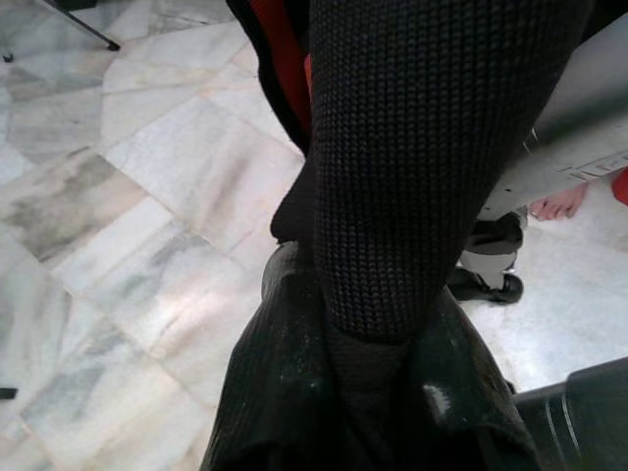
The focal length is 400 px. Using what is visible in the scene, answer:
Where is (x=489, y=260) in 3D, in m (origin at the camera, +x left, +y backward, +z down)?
(-0.224, -0.517, 0.032)

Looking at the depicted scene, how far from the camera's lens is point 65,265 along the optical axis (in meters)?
0.970

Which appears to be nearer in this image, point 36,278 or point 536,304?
point 536,304

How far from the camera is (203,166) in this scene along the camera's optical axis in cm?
102.6

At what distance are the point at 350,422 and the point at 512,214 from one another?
43.8cm

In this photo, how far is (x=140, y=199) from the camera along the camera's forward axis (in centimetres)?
101.4

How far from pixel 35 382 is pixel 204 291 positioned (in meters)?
0.417

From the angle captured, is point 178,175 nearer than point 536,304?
No

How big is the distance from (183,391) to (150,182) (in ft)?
1.753

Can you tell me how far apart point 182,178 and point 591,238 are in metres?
0.945

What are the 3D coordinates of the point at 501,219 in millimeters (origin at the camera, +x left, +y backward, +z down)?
(-204, -439, -18)

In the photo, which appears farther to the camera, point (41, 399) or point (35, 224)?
point (35, 224)

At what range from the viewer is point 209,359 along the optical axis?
82.7 centimetres

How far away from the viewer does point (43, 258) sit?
988 millimetres

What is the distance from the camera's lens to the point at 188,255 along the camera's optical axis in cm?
92.9

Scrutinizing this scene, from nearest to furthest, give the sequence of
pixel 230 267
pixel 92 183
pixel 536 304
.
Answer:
pixel 536 304, pixel 230 267, pixel 92 183

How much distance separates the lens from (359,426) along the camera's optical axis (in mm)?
62

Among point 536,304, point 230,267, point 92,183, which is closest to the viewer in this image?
point 536,304

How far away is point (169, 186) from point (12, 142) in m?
0.567

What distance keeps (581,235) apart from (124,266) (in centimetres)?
101.3

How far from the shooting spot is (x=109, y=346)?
2.856ft

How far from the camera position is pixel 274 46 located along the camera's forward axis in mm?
127

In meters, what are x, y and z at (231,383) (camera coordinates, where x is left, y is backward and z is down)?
(0.013, -0.057, 0.021)
